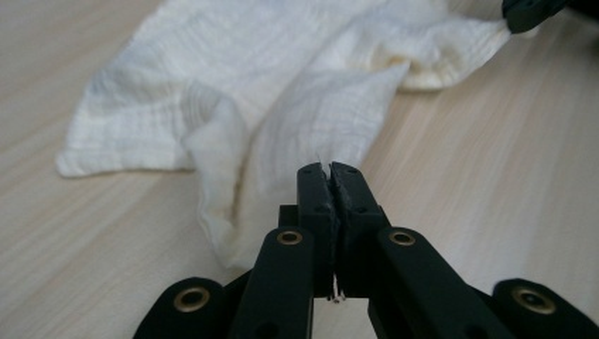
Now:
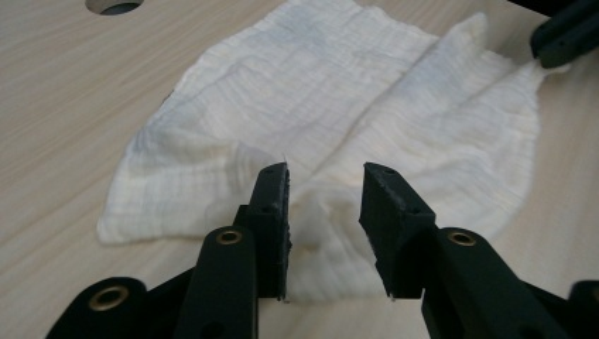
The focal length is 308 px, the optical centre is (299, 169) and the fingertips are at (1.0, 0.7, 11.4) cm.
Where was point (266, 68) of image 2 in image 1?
[226, 20]
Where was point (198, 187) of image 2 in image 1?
[157, 124]
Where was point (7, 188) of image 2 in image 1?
out of view
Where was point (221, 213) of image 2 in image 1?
[178, 148]
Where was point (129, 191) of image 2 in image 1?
[88, 128]
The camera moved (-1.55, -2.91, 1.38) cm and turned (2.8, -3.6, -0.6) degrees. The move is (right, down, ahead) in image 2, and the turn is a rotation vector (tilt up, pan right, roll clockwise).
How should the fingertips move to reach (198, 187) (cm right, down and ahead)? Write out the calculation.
In image 1: (157, 124)
Lens distortion: small
Without the rotation = (157, 124) rotated by (-2.8, 3.6, 0.6) degrees = (181, 139)
Parallax in y = 139 - 187 = -48 px
Pixels from centre = 139 - 169 = -30 px
Depth = (focal length * move down - pixels from centre * move ahead) / parallax = (308 * (-2.91) - (-30) * 1.38) / (-48) = (-896.28 - (-41.4)) / (-48) = -854.88 / (-48) = 17.8 cm
Right of the camera = (x - centre x) * depth / focal length = (198 - 299) * 17.8 / 308 = -5.8 cm
Down from the camera = (y - centre y) * depth / focal length = (187 - 169) * 17.8 / 308 = 1.0 cm
From the fingertips = (right, down, depth) - fingertips = (-5.8, 1.0, 17.8) - (1.0, 0.7, 11.4) = (-6.8, 0.3, 6.4) cm
Between the fingers? no
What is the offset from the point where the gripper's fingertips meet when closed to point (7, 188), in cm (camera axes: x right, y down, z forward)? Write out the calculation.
In image 1: out of view, so can't triangulate
Estimated depth ≈ 17.4 cm
Right of the camera ≈ -16.7 cm
Down from the camera ≈ 1.1 cm
From the fingertips = (right, down, depth) - fingertips = (-16.7, 1.1, 17.4) - (1.0, 0.7, 11.4) = (-17.7, 0.4, 6.0) cm
Between the fingers? no
